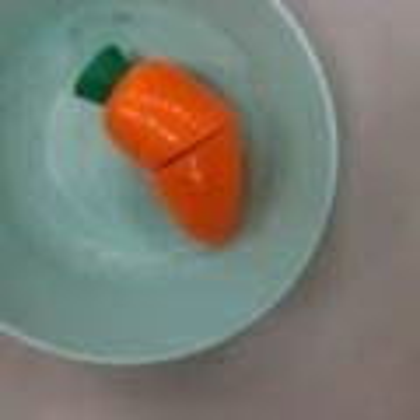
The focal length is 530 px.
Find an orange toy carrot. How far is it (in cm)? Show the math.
Position in the image: (159, 117)
Edges: (111, 45), (238, 212)
Apparent size = √((238 - 111)² + (212 - 45)²) = 210 px
Real size ≈ 7.1 cm
Depth = focal length × real size / apparent size = 530 × 7.1 / 210 = 17.9 cm
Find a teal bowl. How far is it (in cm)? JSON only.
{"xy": [92, 267], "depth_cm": 20.2}
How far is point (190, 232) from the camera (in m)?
0.190
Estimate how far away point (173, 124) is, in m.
0.166
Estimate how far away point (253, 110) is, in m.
0.192
